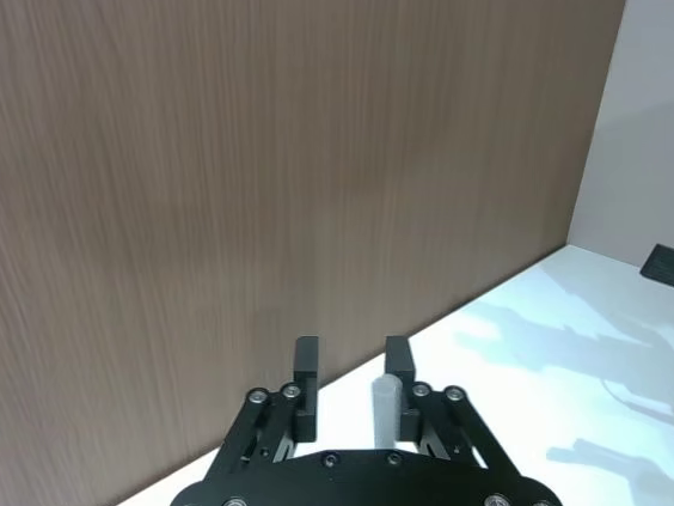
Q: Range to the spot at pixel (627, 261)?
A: 69.8 cm
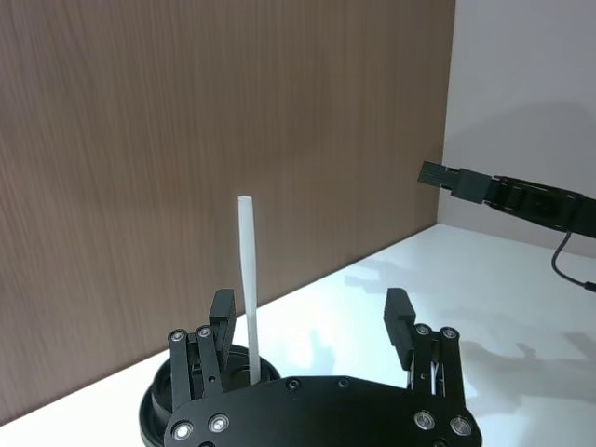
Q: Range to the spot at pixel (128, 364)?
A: 39.6 cm
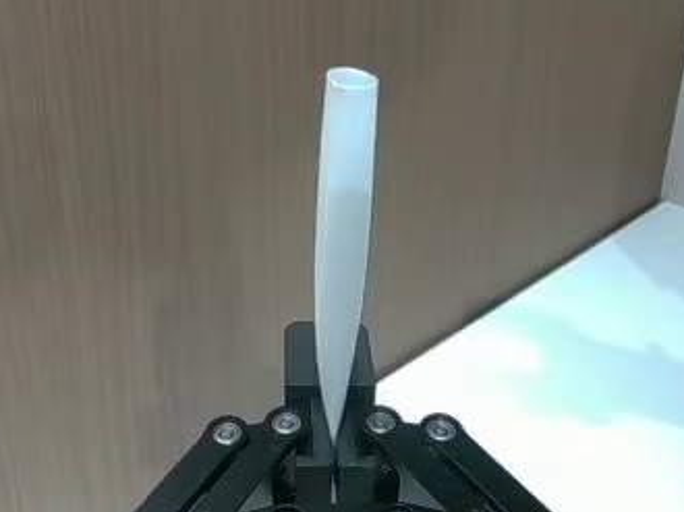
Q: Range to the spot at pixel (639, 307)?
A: 66.1 cm
